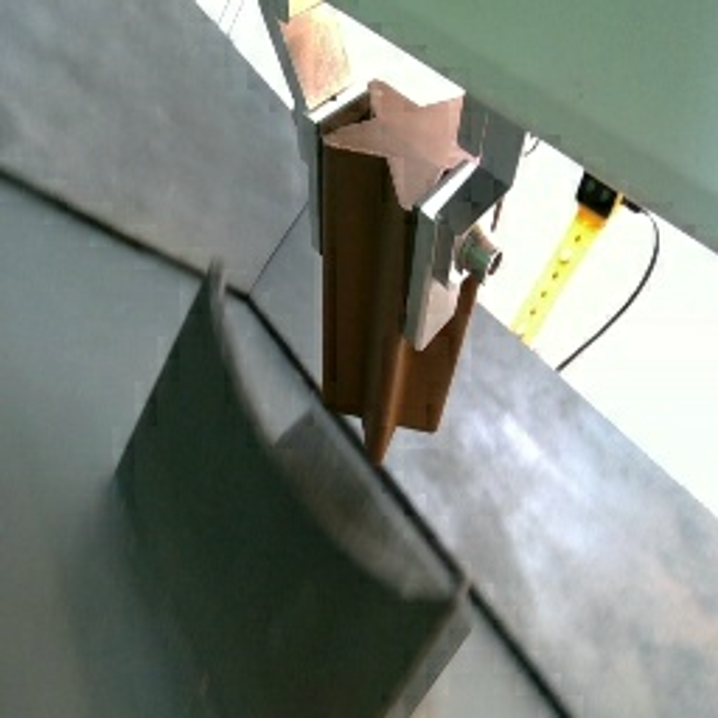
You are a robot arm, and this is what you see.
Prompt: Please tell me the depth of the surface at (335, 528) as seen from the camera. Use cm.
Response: 12.2

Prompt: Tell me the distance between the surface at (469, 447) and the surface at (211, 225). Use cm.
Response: 28.6

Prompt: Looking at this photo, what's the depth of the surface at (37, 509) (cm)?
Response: 13.9

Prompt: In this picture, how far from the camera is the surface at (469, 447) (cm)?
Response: 37.6

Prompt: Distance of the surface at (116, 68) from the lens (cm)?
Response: 34.8

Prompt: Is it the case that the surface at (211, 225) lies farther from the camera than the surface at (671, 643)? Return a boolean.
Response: True

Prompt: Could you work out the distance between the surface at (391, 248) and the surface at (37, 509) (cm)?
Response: 12.7

